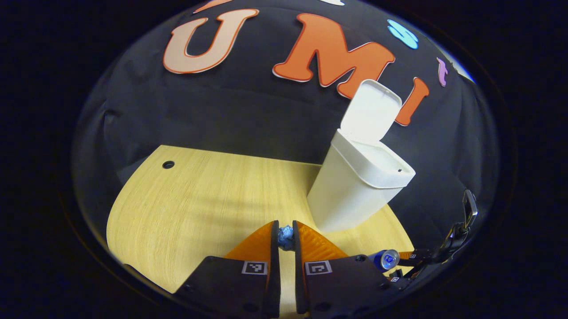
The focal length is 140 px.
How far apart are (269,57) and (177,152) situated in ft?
1.839

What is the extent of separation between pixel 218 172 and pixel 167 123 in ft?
1.018

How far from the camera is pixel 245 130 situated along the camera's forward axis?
1.621 ft

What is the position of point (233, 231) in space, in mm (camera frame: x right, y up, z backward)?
(-140, -220, -339)

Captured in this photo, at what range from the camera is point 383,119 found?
0.351m

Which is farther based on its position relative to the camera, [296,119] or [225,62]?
[296,119]

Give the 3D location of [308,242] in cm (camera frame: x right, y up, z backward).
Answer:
(1.8, -6.4, -8.5)

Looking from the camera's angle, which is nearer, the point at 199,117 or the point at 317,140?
the point at 199,117

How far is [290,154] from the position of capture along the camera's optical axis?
2.040 feet

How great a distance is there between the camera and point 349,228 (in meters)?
0.467

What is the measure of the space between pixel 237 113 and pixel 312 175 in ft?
1.461

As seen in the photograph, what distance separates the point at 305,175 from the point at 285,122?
0.289 metres

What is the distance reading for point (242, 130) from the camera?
491 millimetres

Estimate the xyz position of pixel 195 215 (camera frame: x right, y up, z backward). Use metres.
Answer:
(-0.257, -0.178, -0.333)

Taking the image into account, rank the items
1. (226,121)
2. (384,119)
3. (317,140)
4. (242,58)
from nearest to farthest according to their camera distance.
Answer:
(242,58), (384,119), (226,121), (317,140)

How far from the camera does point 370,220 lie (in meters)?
0.550

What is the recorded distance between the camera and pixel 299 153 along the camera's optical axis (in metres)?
0.617

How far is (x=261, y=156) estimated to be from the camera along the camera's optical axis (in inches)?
24.52

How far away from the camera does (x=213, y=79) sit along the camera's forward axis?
31.3cm

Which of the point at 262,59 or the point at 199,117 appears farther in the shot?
the point at 199,117

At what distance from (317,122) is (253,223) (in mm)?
448

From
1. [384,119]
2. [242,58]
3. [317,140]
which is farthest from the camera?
[317,140]

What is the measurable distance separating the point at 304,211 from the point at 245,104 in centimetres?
46.1
